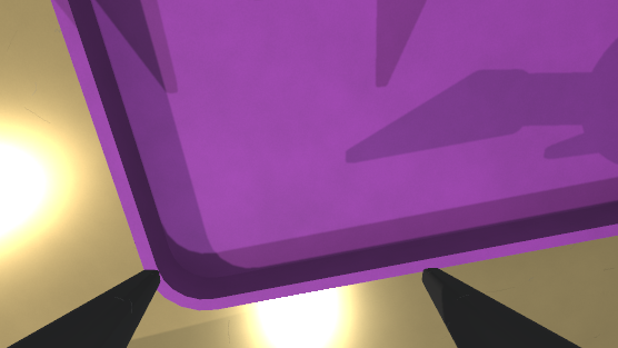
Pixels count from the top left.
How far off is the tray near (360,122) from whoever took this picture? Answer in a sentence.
Its depth is about 19.0 cm.

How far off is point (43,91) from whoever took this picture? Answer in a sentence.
Its depth is about 17.6 cm.

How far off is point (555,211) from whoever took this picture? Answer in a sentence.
Its depth is about 21.3 cm.

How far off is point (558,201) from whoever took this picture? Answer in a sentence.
Its depth is about 21.1 cm.

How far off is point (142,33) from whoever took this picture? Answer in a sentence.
Its depth is about 17.0 cm.

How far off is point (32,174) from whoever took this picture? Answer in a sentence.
Its depth is about 18.6 cm.

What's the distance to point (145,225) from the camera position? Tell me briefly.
Looks like 17.6 cm.

